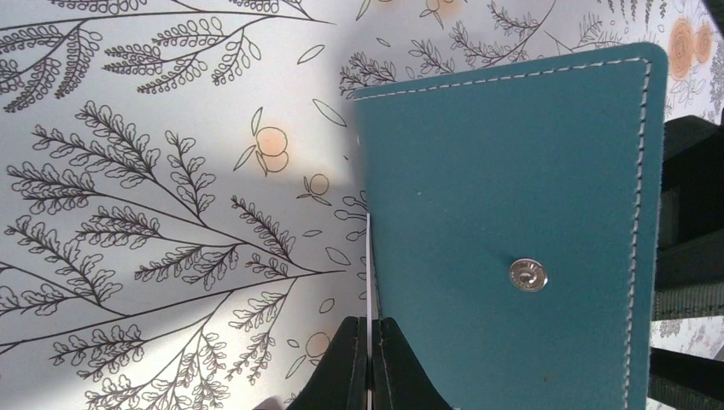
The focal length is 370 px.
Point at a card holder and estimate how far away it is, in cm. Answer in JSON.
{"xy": [511, 149], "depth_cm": 8.7}
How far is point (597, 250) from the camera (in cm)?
8.1
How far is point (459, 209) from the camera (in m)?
0.100
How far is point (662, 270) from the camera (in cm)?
8.7
